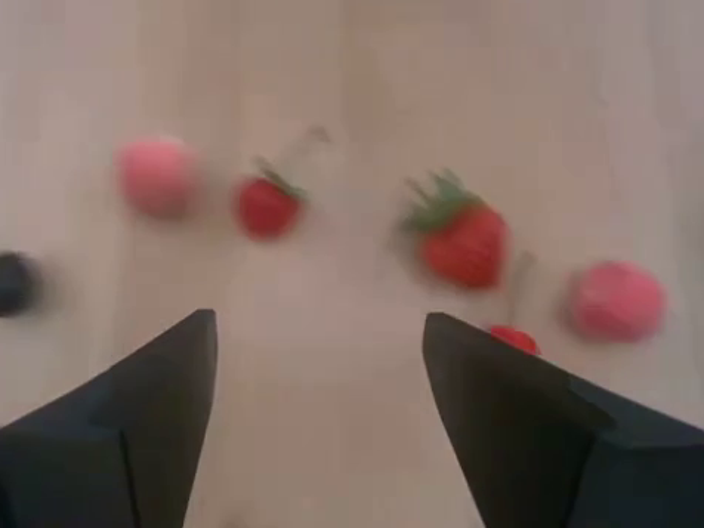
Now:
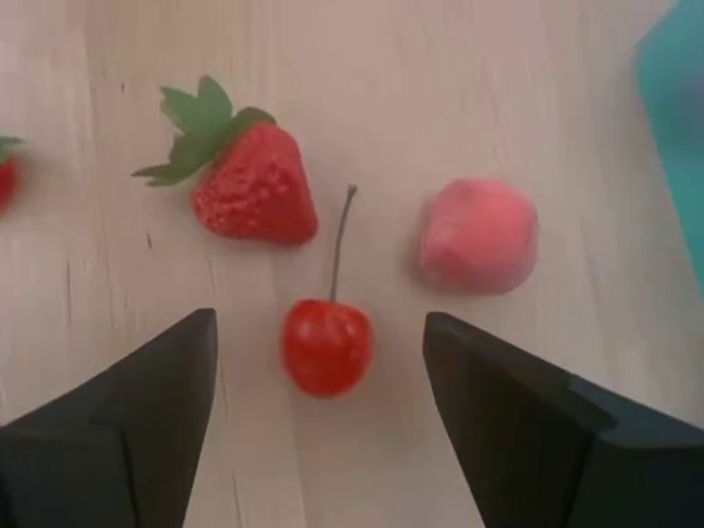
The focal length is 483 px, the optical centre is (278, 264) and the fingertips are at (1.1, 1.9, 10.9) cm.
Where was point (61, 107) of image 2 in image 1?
[328, 173]
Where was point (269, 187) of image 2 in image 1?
[484, 245]
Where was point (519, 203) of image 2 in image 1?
[654, 280]
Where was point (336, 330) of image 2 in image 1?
[524, 343]
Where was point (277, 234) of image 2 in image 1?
[479, 277]
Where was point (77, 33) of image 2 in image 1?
[345, 126]
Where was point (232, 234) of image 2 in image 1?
[448, 272]
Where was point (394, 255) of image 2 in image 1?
[548, 303]
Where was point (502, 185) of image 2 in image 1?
[640, 267]
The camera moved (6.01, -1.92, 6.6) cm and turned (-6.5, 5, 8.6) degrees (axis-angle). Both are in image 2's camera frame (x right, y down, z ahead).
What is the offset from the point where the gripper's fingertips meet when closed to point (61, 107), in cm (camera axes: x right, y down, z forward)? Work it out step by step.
Match in image 1: (328, 173)
Lens distortion: small
Without the rotation = (328, 173) rotated by (6.5, -5, -8.6) degrees = (268, 112)
Parallax in x = 268 - 61 = 207 px
Pixels from centre = 268 - 278 = -10 px
Depth = (focal length × move right - pixels from centre × move ahead) / parallax = (483 × 6.01 - (-10) × 6.6) / 207 = (2902.83 - (-66)) / 207 = 2968.83 / 207 = 14.3 cm
Right of the camera = (x - centre x) × depth / focal length = (61 - 278) × 14.3 / 483 = -6.4 cm
Down from the camera = (y - centre y) × depth / focal length = (107 - 264) × 14.3 / 483 = -4.6 cm
From the fingertips = (right, down, depth) - fingertips = (-6.4, -4.6, 14.3) - (1.1, 1.9, 10.9) = (-7.5, -6.5, 3.4) cm
Is that point where the fingertips would close? no
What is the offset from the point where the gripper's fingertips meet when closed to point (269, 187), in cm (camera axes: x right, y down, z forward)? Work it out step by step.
Match in image 1: (484, 245)
Lens distortion: small
Without the rotation = (484, 245) rotated by (6.5, -5, -8.6) degrees = (429, 164)
Parallax in x = 429 - 269 = 160 px
Pixels from centre = 429 - 278 = 151 px
Depth = (focal length × move right - pixels from centre × move ahead) / parallax = (483 × 6.01 - 151 × 6.6) / 160 = (2902.83 - 996.6) / 160 = 1906.23 / 160 = 11.9 cm
Right of the camera = (x - centre x) × depth / focal length = (269 - 278) × 11.9 / 483 = -0.2 cm
Down from the camera = (y - centre y) × depth / focal length = (187 - 264) × 11.9 / 483 = -1.9 cm
From the fingertips = (right, down, depth) - fingertips = (-0.2, -1.9, 11.9) - (1.1, 1.9, 10.9) = (-1.3, -3.8, 1.0) cm
Is that point where the fingertips would close? no
